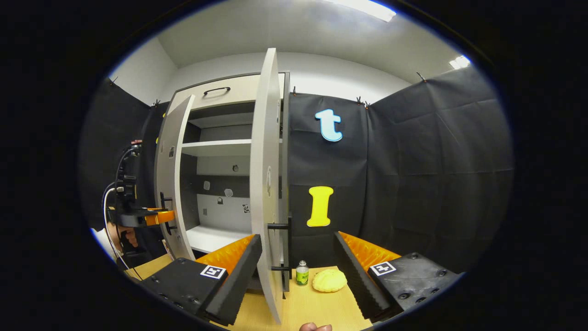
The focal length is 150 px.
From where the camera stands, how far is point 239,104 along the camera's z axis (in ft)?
0.669

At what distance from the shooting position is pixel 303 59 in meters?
0.594

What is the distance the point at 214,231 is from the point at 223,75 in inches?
31.35

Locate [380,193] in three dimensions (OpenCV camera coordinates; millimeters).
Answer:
(271, 90, 408)

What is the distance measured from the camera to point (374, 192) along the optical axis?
0.429m

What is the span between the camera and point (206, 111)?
0.211 m

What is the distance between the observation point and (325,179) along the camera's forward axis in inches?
17.96

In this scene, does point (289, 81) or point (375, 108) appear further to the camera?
point (375, 108)

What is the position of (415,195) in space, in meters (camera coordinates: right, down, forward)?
(0.317, 0.078, 0.286)

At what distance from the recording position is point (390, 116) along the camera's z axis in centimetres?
40.3

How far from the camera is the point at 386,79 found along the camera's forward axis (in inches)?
27.75

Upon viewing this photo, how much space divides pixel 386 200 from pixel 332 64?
0.858 m

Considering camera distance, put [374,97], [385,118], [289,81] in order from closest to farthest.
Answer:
[289,81] → [385,118] → [374,97]

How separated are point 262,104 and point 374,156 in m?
0.479

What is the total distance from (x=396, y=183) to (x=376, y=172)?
91 mm

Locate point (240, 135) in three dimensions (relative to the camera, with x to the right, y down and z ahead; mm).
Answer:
(-130, -91, 328)

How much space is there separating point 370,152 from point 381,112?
18.5 cm

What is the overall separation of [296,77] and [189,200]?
2.239 feet

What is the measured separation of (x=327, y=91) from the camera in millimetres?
572

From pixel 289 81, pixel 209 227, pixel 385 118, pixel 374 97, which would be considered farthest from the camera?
pixel 374 97

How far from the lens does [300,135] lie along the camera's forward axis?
463 mm

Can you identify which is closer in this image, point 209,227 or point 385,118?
point 209,227

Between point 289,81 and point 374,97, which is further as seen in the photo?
point 374,97
